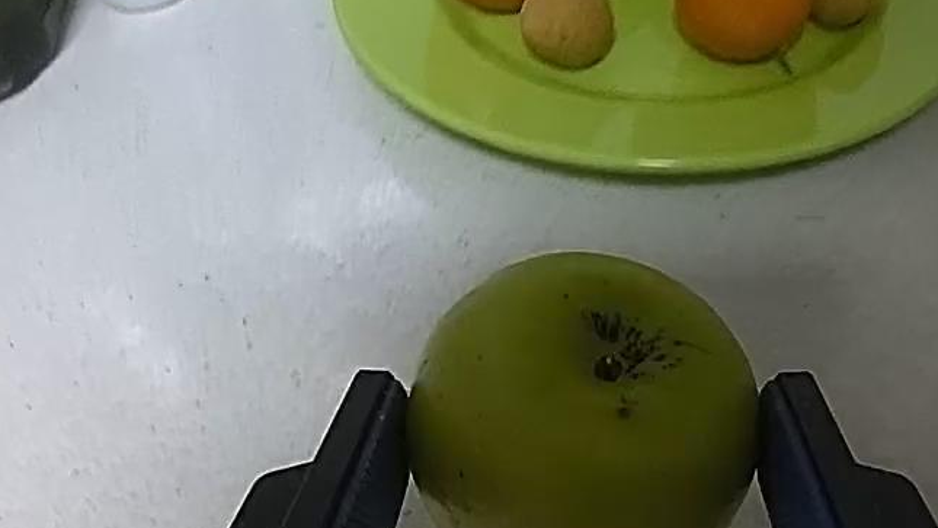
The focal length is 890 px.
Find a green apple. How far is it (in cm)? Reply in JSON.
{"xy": [579, 413], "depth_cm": 10.2}
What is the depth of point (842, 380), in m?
0.196
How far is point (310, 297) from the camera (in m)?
0.219
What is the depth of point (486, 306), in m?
0.116
